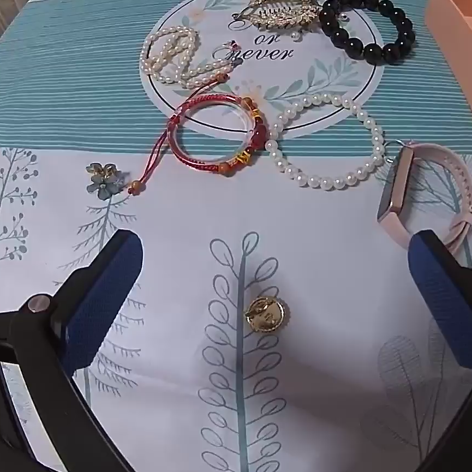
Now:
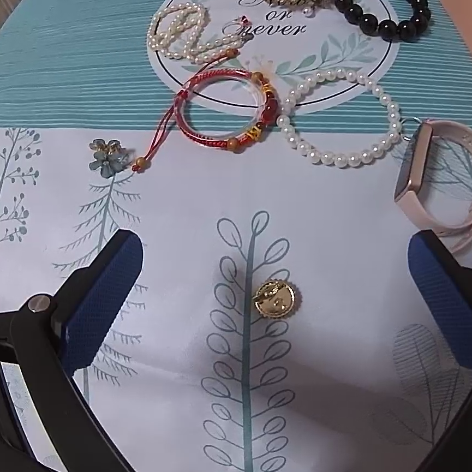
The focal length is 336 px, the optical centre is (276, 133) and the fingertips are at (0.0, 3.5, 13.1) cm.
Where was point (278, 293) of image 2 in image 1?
[268, 309]
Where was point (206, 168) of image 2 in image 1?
[198, 192]
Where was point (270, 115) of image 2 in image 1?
[259, 140]
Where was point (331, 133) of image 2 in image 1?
[317, 156]
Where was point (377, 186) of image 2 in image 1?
[361, 208]
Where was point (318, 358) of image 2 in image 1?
[308, 368]
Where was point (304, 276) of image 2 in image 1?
[293, 293]
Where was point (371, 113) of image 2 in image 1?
[356, 137]
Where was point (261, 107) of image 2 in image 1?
[250, 132]
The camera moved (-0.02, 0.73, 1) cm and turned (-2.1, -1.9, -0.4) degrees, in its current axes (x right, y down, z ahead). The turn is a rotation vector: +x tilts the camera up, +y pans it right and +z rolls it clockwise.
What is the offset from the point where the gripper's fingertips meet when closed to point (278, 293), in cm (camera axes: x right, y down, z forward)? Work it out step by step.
Same point in image 1: (268, 309)
Lens distortion: too large to triangulate
Estimated depth ≈ 14.5 cm
Right of the camera ≈ 0.1 cm
Down from the camera ≈ 7.5 cm
Offset = (right, down, depth) - fingertips = (0.1, 7.5, 14.5) - (0.0, 3.5, 13.1) = (0.1, 4.0, 1.4) cm
Would the fingertips close on that exact spot? no
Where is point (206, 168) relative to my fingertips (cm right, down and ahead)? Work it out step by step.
Same point in image 1: (198, 192)
Lens distortion: small
With the camera's turn undone = (198, 192) rotated by (2.1, 1.9, 0.4) degrees = (210, 179)
Disparity in y = 179 - 168 = 11 px
Pixels from centre = 179 - 133 = 46 px
Depth = (focal length × move down - pixels from centre × move ahead) / disparity = (336 × 0.73 - 46 × 1) / 11 = (245.28 - 46) / 11 = 199.28 / 11 = 18.1 cm
Right of the camera = (x - centre x) × depth / focal length = (206 - 276) × 18.1 / 336 = -3.8 cm
Down from the camera = (y - centre y) × depth / focal length = (168 - 133) × 18.1 / 336 = 1.9 cm
Offset = (right, down, depth) - fingertips = (-3.8, 1.9, 18.1) - (0.0, 3.5, 13.1) = (-3.8, -1.6, 5.0) cm
Would the fingertips close on that exact spot? no
